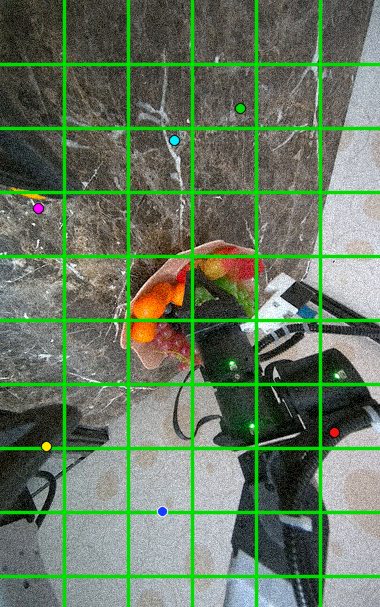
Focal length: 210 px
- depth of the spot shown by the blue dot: 0.492 m.
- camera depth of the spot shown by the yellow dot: 0.071 m.
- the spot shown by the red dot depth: 0.171 m.
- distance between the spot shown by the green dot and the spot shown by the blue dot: 0.768 m.
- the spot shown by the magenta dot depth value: 0.210 m.
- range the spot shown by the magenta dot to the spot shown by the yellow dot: 0.220 m.
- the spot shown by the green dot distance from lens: 0.259 m.
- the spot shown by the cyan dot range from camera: 0.240 m.
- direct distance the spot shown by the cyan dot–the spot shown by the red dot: 0.322 m.
